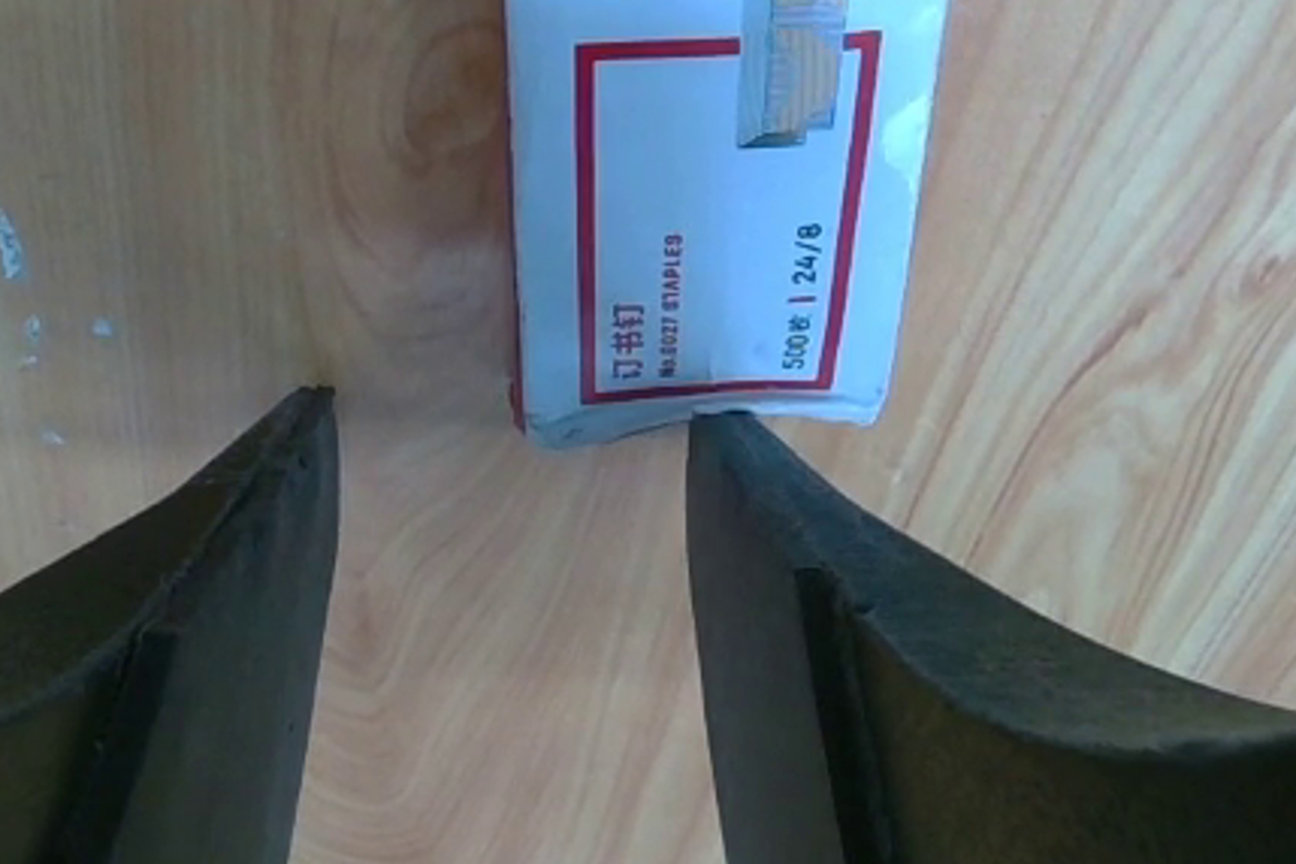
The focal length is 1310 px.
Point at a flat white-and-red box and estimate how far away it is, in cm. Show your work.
Location: (720, 173)
Opposite edges: (510, 76), (936, 92)
Span in the image = sqrt((936 - 510)^2 + (92 - 76)^2) = 426 px
True span: about 3.8 cm
Distance from the camera = focal length * true span / span in the image = 1310 * 3.8 / 426 = 11.7 cm
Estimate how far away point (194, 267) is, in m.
0.139
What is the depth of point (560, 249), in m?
0.125
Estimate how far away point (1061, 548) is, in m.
0.170
